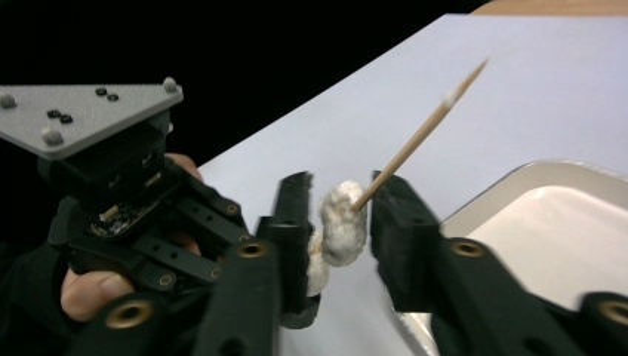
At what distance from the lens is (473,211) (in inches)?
8.35

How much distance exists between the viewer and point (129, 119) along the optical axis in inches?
5.22

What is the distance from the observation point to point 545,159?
23.5 centimetres

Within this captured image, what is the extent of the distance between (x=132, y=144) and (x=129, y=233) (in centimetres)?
4.7

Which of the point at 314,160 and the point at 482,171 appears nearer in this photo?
the point at 482,171

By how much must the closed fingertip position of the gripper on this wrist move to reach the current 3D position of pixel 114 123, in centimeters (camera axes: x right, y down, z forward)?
(-8.8, -2.8, 1.5)

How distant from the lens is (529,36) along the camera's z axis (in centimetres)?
37.6

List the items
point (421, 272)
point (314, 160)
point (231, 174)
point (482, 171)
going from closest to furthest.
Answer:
point (421, 272) < point (482, 171) < point (314, 160) < point (231, 174)

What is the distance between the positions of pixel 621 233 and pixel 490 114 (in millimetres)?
153

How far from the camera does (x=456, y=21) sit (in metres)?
0.498

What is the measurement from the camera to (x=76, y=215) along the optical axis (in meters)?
0.159

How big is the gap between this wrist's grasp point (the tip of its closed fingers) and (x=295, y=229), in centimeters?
4.4

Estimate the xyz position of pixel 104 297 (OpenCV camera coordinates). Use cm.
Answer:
(-10.0, 5.7, 15.3)

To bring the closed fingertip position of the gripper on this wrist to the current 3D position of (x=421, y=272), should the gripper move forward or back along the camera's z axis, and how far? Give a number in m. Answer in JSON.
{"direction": "back", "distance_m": 0.042}

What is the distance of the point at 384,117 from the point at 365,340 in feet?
0.822

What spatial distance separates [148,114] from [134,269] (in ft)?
0.236

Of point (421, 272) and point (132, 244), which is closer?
point (421, 272)

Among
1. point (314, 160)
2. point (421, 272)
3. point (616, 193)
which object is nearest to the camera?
point (421, 272)

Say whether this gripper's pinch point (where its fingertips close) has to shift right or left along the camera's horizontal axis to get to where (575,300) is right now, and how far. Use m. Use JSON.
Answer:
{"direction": "right", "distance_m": 0.125}

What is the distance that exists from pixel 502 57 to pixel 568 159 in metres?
0.190

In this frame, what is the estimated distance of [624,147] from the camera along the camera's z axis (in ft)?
0.715

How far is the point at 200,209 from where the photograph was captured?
0.184m

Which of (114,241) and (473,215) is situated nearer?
(114,241)

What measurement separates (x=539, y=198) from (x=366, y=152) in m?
0.162

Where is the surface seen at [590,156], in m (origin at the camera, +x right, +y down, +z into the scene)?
(0.193, -0.015, 0.223)

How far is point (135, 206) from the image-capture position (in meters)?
0.164

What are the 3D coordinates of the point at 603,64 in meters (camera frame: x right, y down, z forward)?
(0.260, -0.101, 0.287)
